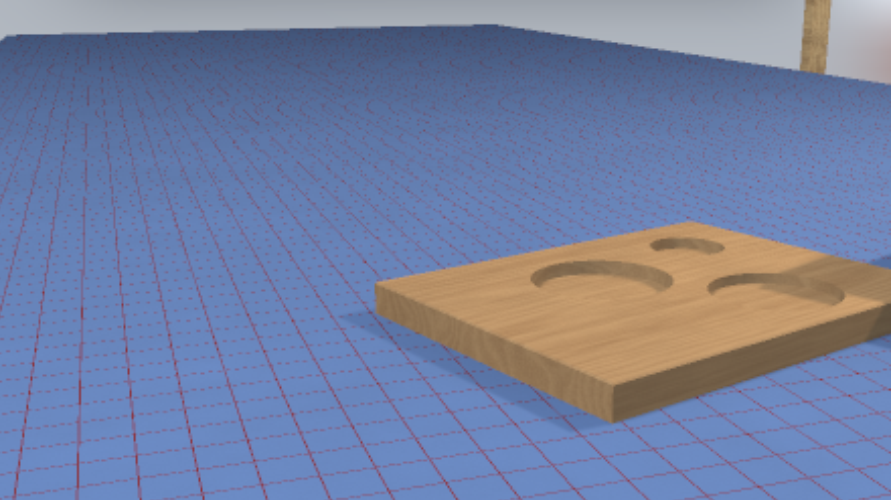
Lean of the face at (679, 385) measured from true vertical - 0°
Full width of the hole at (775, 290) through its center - 1.6in
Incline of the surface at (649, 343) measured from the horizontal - 0°
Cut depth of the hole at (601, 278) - 0.2in
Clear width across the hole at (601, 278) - 1.7in
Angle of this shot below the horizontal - 14°
